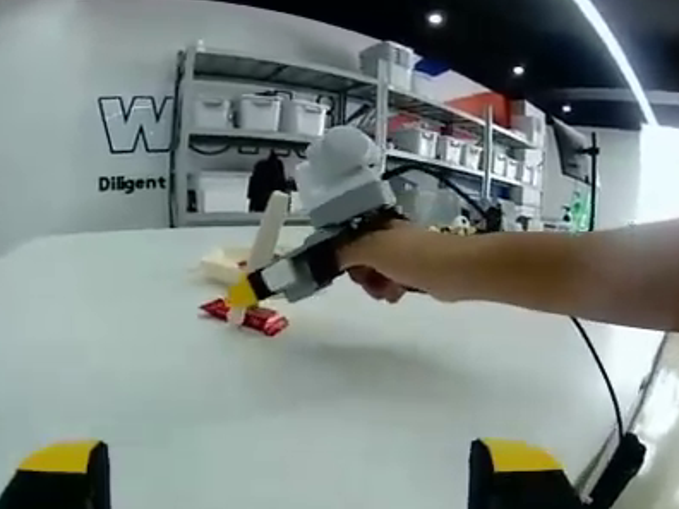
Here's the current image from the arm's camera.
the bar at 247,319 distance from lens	15.1in
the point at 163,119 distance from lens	91.4in
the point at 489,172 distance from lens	135.2in
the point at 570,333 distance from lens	17.4in
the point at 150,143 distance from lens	90.2in
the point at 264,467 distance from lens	7.2in
